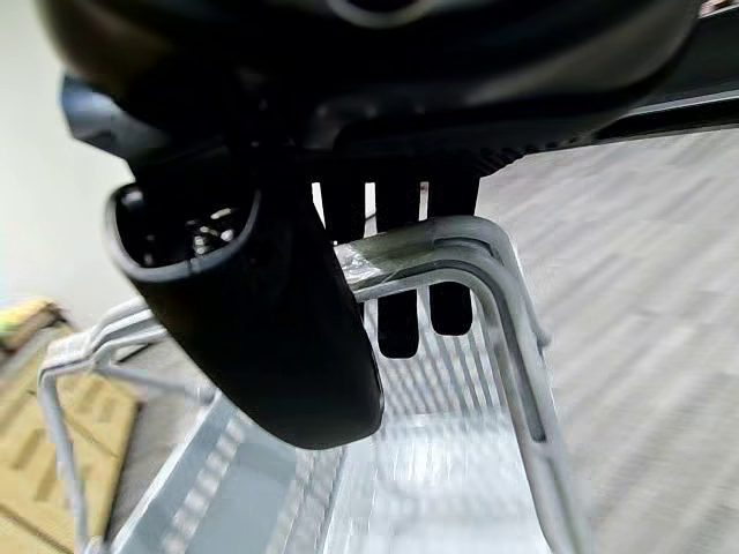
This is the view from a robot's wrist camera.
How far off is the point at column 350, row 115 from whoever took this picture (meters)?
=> 0.050 m
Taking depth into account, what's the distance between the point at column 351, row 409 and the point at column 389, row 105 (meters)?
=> 0.055 m
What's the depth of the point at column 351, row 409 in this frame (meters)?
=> 0.070 m
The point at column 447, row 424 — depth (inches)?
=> 14.4 in
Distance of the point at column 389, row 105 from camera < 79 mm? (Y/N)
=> Y
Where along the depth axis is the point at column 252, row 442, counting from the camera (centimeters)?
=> 30.4 cm
